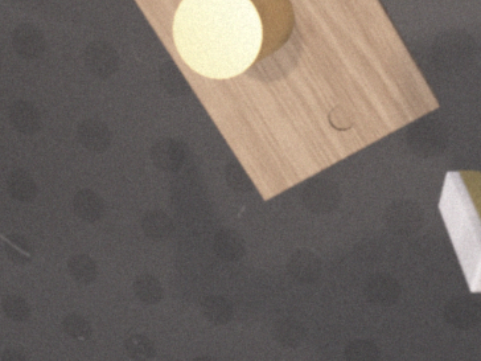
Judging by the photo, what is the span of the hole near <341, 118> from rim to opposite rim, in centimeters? Around 1 cm
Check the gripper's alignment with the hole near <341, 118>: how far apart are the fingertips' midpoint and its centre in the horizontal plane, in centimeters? Around 2 cm
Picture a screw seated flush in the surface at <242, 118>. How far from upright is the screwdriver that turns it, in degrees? Around 0 degrees
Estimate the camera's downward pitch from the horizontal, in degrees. Around 65 degrees
